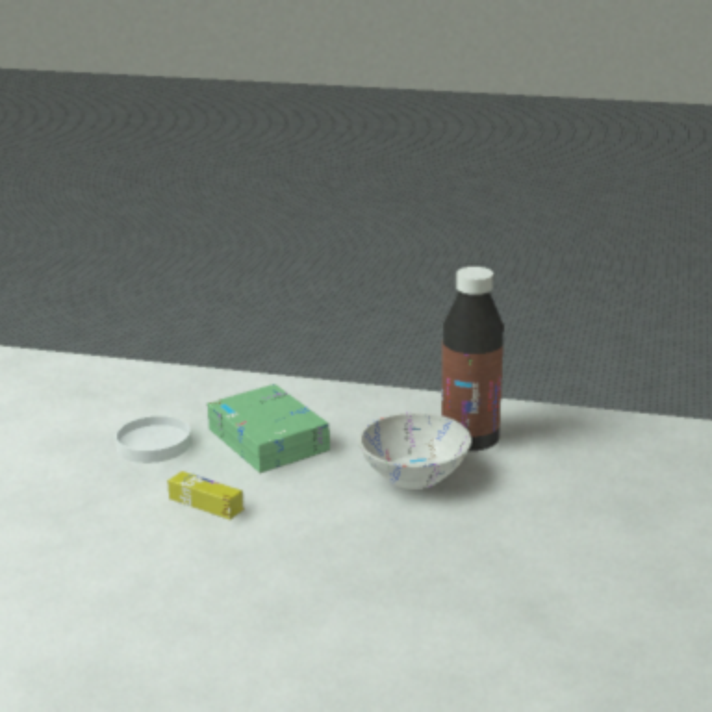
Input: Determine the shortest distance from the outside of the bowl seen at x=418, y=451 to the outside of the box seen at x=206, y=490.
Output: 10 centimeters
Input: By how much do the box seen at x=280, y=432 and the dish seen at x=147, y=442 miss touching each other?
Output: 2 centimeters
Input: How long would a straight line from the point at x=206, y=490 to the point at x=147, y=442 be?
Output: 13 centimeters
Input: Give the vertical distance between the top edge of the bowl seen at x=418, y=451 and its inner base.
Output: 3 centimeters
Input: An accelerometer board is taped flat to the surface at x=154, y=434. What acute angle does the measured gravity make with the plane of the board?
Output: 89 deg
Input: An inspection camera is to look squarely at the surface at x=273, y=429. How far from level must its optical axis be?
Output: 89 deg
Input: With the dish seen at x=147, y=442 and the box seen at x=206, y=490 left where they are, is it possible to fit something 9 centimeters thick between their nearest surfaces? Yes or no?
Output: No
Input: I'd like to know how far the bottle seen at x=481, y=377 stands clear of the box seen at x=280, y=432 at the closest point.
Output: 10 centimeters
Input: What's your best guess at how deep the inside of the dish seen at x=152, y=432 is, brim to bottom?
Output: 1 centimeter
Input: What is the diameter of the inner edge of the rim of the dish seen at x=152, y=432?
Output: 6 centimeters
